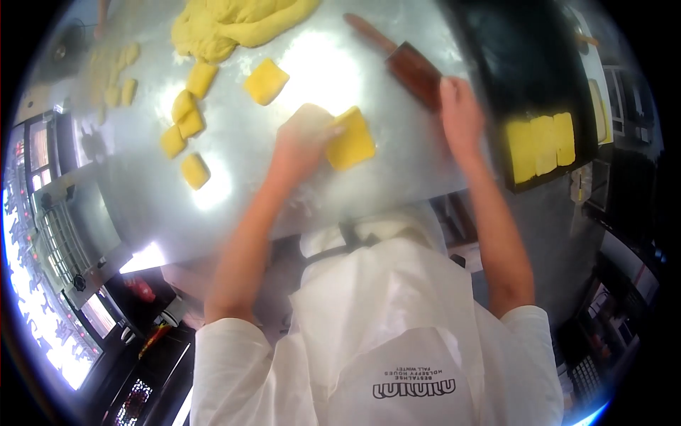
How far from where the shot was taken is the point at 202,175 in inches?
16.76

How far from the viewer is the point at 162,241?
81.4 cm

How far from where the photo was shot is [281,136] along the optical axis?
0.939ft

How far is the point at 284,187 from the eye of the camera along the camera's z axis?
0.295m

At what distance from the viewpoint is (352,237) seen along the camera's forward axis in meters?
0.375
